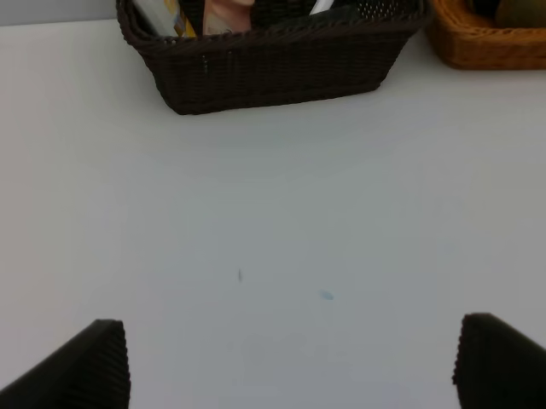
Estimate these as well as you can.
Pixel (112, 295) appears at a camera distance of 32.1 centimetres.
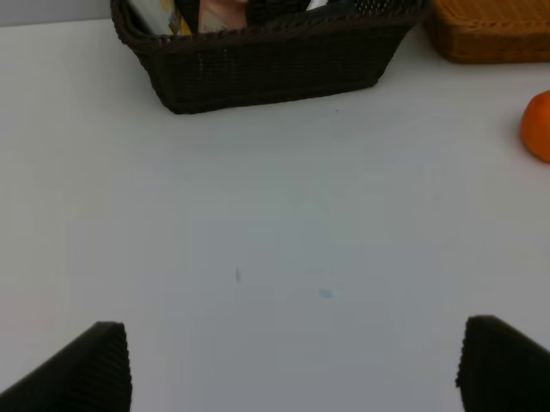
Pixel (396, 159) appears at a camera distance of 41.1 centimetres.
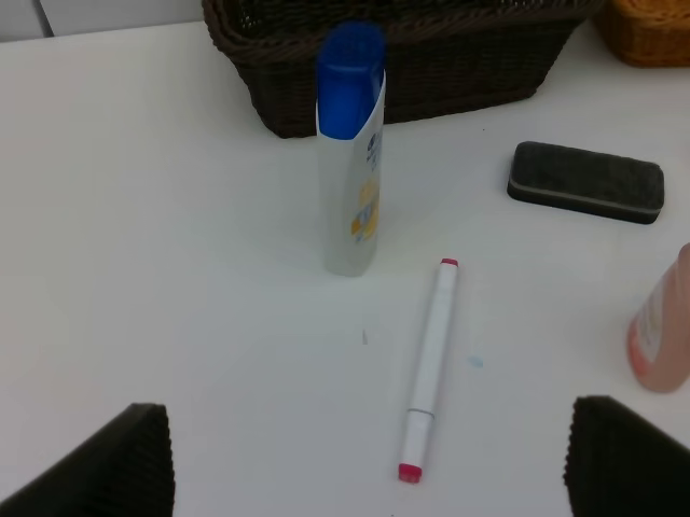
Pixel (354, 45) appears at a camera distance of 26.5 centimetres.
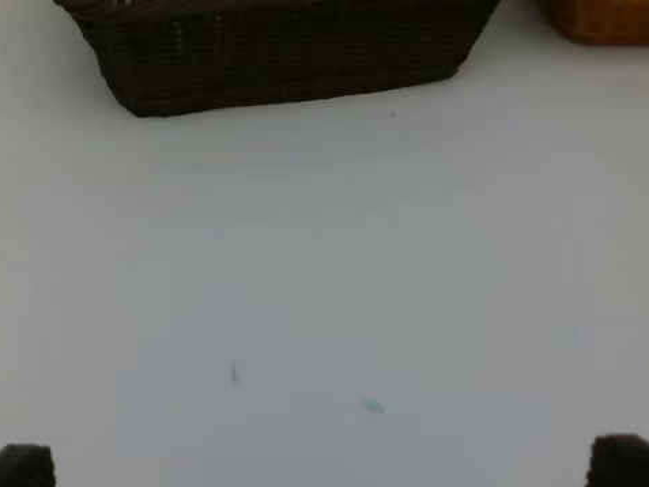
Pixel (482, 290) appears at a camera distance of 37.4 centimetres.
